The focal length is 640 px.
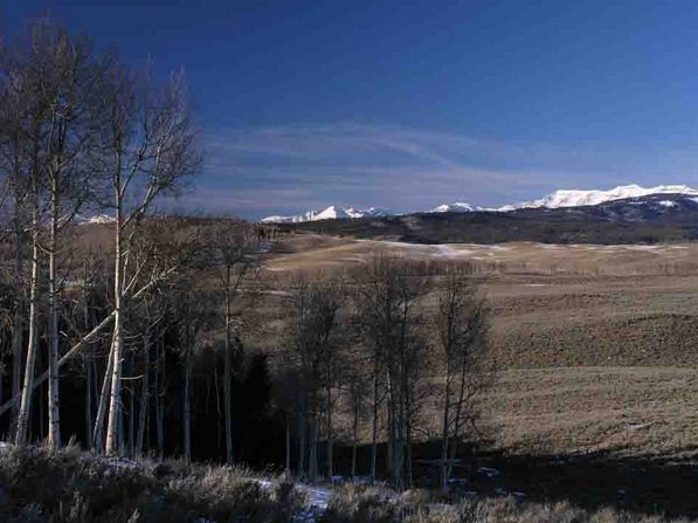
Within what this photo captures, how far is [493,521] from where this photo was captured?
26.2ft

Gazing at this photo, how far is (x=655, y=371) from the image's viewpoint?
42043 millimetres

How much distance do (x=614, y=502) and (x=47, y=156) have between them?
67.5 ft

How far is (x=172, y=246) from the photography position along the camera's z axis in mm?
16475

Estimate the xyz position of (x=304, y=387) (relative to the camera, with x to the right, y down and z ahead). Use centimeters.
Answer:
(-191, 544, 2731)

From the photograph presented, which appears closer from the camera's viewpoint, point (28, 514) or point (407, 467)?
point (28, 514)

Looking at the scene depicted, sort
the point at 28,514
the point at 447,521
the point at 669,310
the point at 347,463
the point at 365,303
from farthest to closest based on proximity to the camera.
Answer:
the point at 669,310 > the point at 347,463 > the point at 365,303 > the point at 447,521 > the point at 28,514

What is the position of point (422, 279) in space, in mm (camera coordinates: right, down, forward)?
(3537, 846, 30519)

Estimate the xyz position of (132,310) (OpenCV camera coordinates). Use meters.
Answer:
(-6.00, 1.36, 17.59)

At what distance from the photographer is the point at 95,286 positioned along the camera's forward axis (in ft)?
66.3

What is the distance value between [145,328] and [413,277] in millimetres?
13114

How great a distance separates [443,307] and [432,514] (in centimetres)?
1936

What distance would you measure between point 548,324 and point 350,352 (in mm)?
27875

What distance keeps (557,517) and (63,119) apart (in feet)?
36.3

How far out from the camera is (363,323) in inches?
1030

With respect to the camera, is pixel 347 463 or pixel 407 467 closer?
pixel 407 467

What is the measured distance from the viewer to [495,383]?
3917 centimetres

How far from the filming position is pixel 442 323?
2733cm

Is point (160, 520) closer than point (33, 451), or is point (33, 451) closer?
point (160, 520)

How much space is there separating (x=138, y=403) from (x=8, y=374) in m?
7.02

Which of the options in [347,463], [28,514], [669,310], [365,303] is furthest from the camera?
[669,310]

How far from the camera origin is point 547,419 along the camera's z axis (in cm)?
3368

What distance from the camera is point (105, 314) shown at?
30698 millimetres
